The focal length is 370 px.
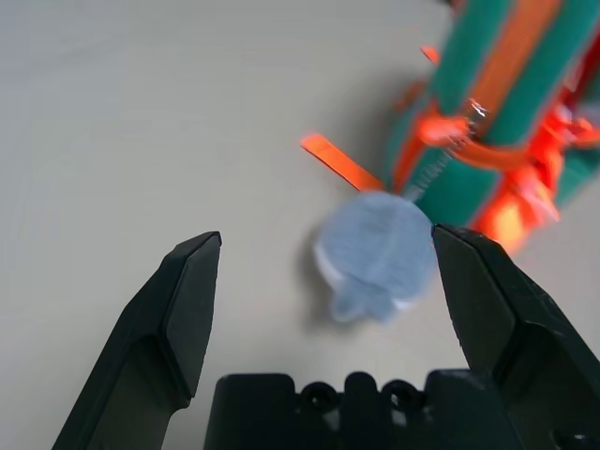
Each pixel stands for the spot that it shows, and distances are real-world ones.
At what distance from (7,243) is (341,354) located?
0.713ft

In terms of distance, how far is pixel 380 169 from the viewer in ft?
1.116

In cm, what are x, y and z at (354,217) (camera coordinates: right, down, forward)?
(3.6, -0.8, 24.9)

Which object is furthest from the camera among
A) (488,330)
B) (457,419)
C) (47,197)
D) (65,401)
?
(47,197)

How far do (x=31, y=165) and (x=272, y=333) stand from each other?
21.3cm

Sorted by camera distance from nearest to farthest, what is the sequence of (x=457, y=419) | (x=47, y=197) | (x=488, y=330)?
(x=457, y=419) < (x=488, y=330) < (x=47, y=197)

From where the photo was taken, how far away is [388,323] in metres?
0.249

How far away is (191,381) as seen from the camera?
0.092 m

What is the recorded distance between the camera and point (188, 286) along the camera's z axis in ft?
0.315

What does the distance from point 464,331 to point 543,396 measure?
27 millimetres

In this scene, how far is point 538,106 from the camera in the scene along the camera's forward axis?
209mm

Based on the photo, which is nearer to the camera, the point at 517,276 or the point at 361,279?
the point at 517,276

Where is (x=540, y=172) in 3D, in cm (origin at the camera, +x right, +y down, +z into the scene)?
(16.7, -4.0, 25.5)

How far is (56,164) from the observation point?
0.271 meters

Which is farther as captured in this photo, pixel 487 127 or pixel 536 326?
pixel 487 127

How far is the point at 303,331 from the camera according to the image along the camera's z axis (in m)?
0.233

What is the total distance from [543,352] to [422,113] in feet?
0.647

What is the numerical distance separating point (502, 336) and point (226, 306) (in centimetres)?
17.8

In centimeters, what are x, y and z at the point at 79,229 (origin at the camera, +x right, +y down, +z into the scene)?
(-14.6, 0.0, 24.2)

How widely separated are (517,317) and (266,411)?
0.054 meters

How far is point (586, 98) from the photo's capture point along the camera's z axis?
26.1cm

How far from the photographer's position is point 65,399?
182 mm
